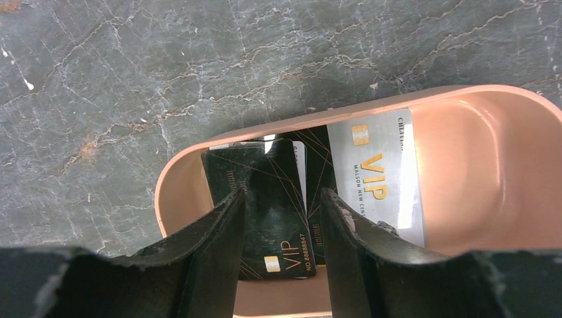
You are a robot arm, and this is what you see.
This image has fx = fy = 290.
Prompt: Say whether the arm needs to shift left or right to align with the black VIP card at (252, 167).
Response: Hmm, left.

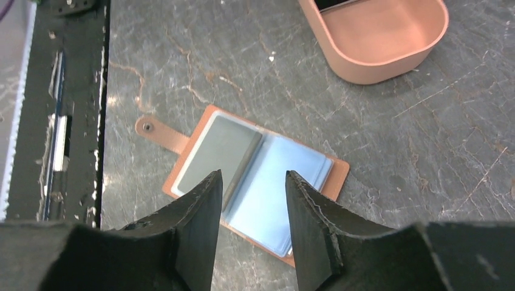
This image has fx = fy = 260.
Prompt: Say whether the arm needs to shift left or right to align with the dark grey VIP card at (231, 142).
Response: Hmm, left.

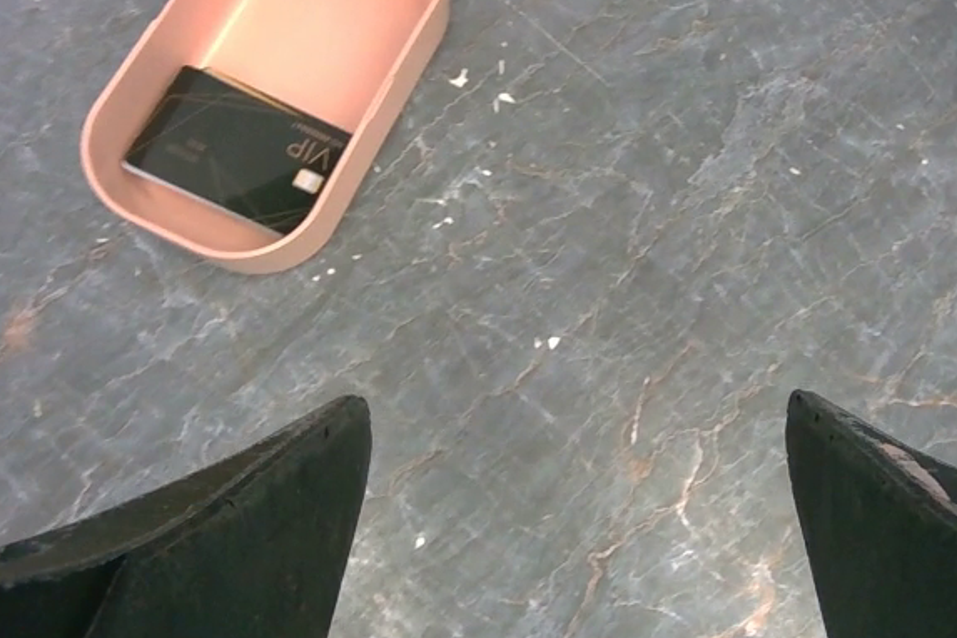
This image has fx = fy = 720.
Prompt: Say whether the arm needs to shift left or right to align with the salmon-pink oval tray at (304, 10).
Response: Hmm, left.

